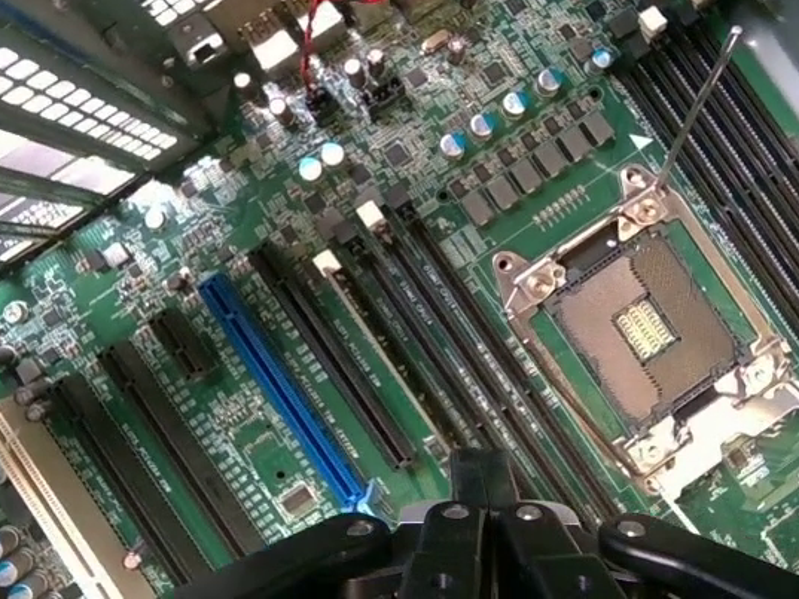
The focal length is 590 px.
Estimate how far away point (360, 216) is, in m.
0.189
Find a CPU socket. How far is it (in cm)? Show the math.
Location: (645, 332)
Edges: (557, 394), (736, 275)
Size in pixels = √((736 − 557)² + (394 − 275)²) = 215 px
Real size ≈ 7.8 cm
Distance from the camera = focal length × real size / size in pixels = 590 × 7.8 / 215 = 21.4 cm
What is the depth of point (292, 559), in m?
0.089
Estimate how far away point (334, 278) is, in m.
0.202
